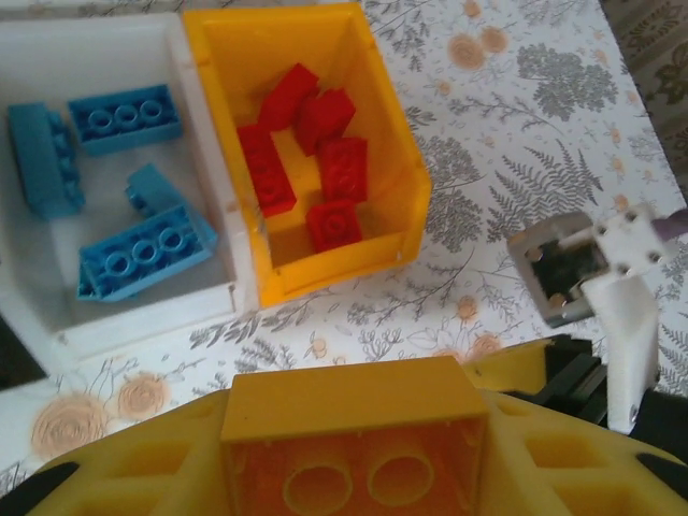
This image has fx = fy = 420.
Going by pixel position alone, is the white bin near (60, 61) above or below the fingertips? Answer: above
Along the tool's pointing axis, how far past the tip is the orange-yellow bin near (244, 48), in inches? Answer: about 9.3 inches
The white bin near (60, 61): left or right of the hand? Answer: left
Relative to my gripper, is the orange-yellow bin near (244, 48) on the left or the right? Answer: left
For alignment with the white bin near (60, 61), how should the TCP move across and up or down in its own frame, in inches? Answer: left: 6.6 inches, up: 2.7 inches
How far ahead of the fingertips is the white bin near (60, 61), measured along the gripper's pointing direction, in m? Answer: about 0.194 metres
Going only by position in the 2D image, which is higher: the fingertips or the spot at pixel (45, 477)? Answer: the fingertips
